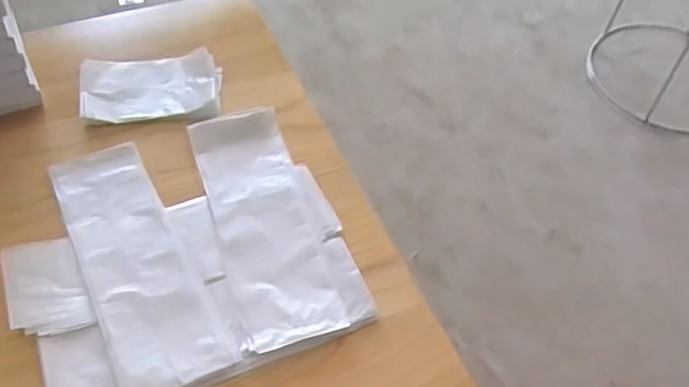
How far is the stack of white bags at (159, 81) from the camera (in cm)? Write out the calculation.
Edges: (79, 90), (222, 82)
Real size ~ 14.2 cm
Size in the image = sqrt((222 - 79)**2 + (90 - 82)**2) = 143 px
Focal length ~ 700 px
Distance = focal length * real size / size in the image = 700 * 14.2 / 143 = 69.5 cm
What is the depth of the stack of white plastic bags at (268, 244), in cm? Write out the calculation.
Edges: (224, 115), (302, 340)
Real size ~ 20.6 cm
Size in the image = sqrt((302 - 224)**2 + (340 - 115)**2) = 238 px
Distance = focal length * real size / size in the image = 700 * 20.6 / 238 = 60.6 cm
